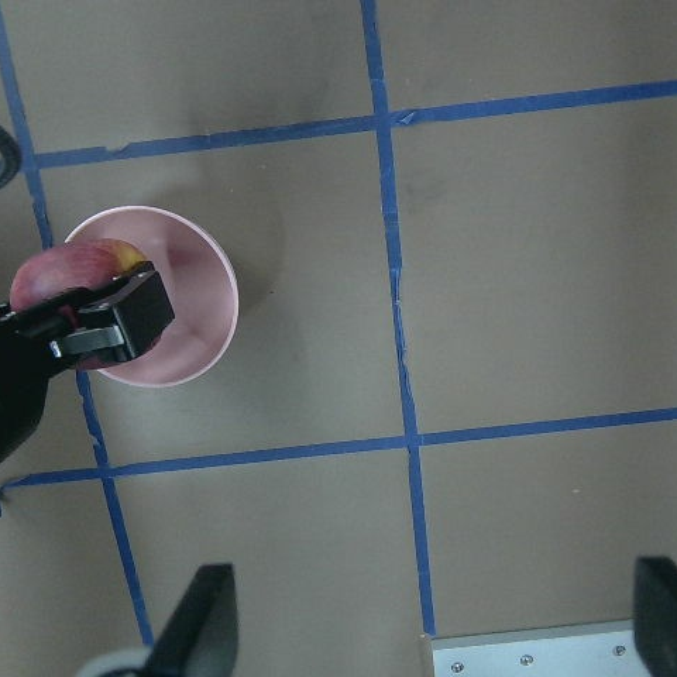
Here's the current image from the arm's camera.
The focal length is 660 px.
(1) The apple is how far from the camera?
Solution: About 35.9 centimetres
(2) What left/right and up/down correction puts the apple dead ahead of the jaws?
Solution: Left by 17.5 centimetres; up by 7.9 centimetres
